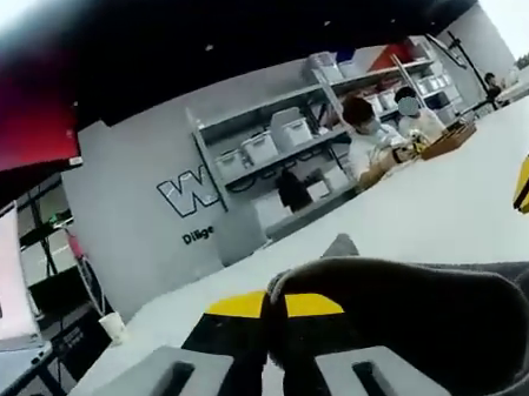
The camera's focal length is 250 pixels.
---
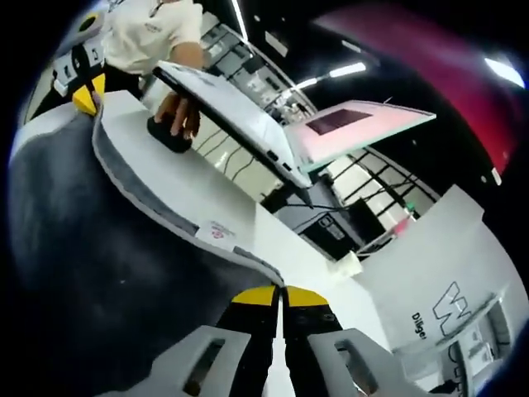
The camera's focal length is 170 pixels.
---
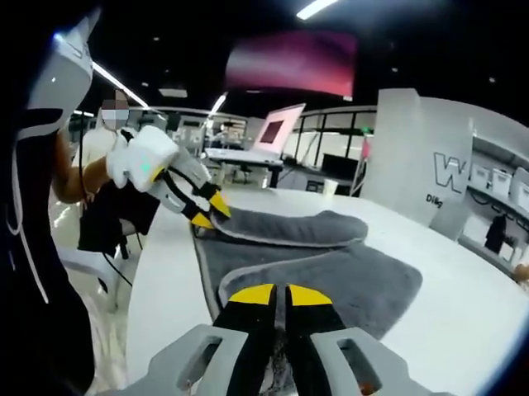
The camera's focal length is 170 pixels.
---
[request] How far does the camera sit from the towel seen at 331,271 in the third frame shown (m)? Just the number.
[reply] 0.23
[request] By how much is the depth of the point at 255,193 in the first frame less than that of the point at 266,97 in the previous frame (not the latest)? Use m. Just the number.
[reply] 1.39
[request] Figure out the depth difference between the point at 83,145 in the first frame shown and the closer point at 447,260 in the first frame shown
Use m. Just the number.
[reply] 2.26
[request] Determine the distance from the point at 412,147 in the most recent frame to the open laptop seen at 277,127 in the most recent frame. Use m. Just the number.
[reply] 2.65
